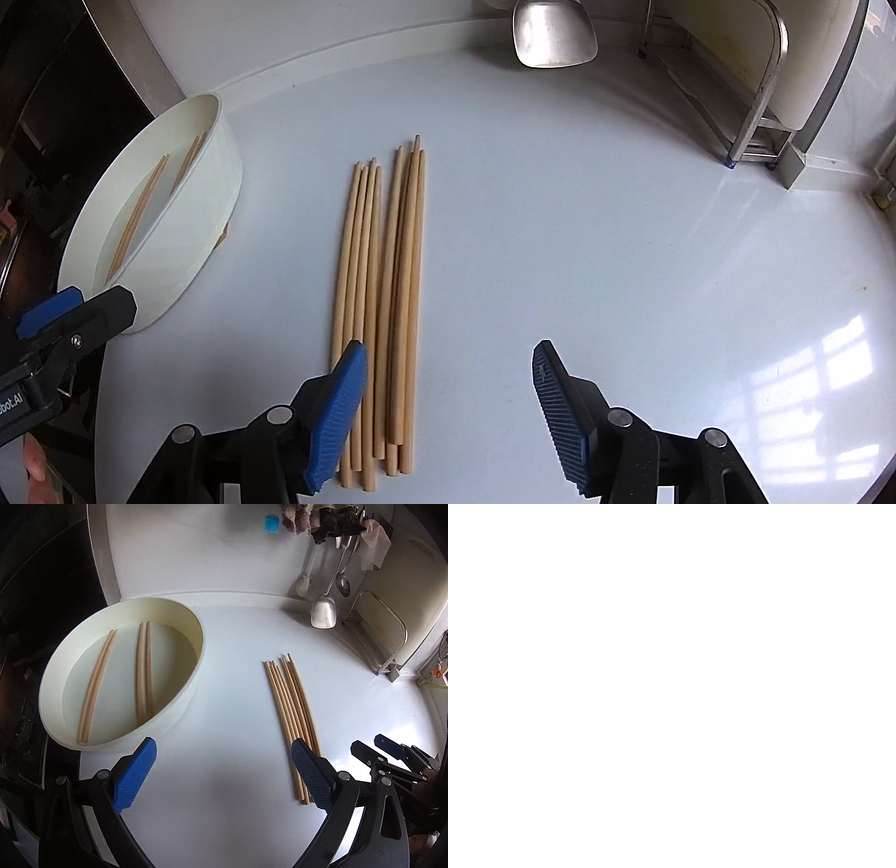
The vector from the white oval tub at x=193, y=627 to pixel x=208, y=772 has a length of 0.210 m.
By my estimate, the white oval tub at x=193, y=627 is 0.253 m from the camera.
In the real scene, pixel x=285, y=774 and pixel x=347, y=660 are separated by 0.322 m, point to point.
The range from the camera to pixel x=347, y=660 is 0.341 m.
